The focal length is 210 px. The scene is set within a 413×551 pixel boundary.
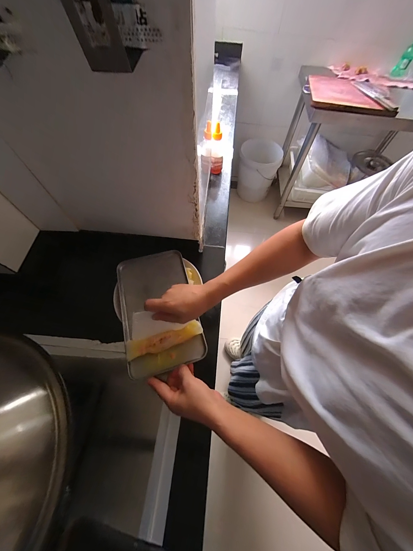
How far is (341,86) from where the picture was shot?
1.028 meters

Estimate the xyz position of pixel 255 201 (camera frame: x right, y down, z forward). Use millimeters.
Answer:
(422, -632, 1728)

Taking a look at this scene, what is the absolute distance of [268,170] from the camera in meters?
1.502

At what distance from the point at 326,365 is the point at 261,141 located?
5.659 feet

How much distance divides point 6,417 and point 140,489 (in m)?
0.301

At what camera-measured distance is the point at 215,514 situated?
41.20 inches

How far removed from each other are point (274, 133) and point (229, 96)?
660mm

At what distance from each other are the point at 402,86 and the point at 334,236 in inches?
63.40

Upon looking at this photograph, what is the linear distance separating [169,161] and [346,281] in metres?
0.309

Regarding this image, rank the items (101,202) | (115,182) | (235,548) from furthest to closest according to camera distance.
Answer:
(235,548), (101,202), (115,182)

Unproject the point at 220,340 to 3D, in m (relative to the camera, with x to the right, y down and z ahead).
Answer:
(0.089, 0.368, 1.212)

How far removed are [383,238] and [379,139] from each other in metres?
1.985

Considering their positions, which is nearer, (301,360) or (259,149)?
(301,360)

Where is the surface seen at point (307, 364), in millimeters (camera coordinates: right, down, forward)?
(141, 122, 285)

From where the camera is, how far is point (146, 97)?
0.837 ft

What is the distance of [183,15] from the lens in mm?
190

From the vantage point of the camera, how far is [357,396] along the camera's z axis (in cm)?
19.2

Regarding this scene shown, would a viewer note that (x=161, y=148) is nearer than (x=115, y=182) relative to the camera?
Yes

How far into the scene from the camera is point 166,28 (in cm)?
19.9

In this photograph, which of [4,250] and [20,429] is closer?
[20,429]

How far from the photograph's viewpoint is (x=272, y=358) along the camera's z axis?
16.33 inches

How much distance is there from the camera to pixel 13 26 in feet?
0.694

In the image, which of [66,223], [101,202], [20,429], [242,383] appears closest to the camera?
[20,429]
